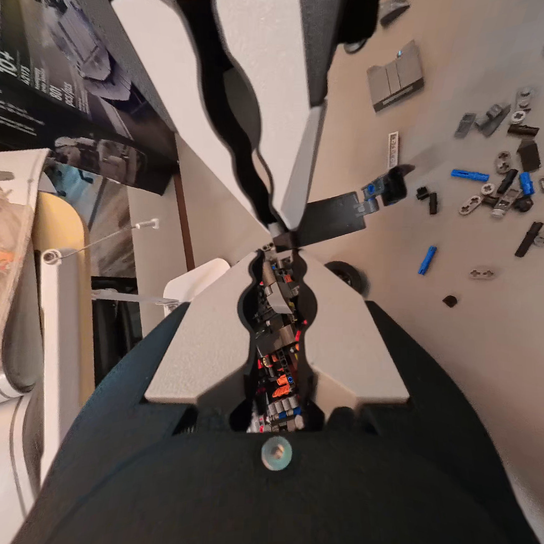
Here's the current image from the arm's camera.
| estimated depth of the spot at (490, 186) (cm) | 18.0 |
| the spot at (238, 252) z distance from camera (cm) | 33.4 |
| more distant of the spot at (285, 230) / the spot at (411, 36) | spot at (411, 36) |
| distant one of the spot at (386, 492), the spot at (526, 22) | spot at (526, 22) |
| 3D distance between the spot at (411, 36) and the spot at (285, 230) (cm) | 23.3 |
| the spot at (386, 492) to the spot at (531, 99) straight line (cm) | 25.5 |
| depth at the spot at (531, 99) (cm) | 16.9 |
